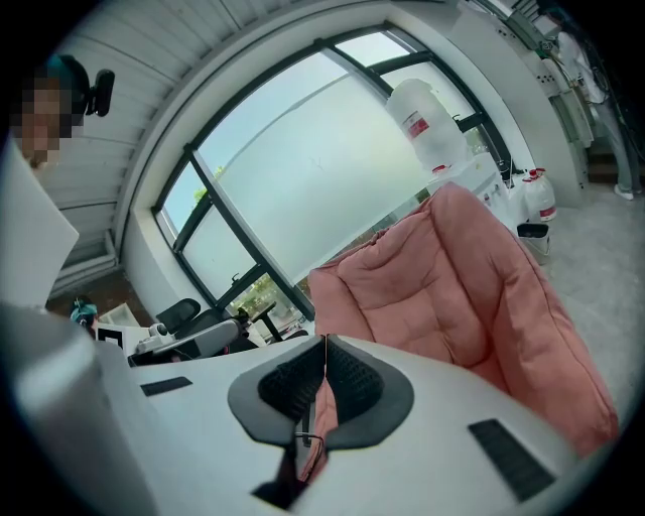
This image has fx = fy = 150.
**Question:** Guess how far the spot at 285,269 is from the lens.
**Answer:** Estimated at 140.2 cm.

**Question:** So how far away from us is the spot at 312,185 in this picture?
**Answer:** It's roughly 117.2 cm from the lens.

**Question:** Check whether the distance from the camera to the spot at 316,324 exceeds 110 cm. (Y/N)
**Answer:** N

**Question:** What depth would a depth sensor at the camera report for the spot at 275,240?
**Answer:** Roughly 132.9 cm.

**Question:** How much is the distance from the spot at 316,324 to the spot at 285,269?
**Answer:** Roughly 94.0 cm in a straight line.

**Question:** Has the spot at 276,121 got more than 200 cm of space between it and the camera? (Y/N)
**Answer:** N

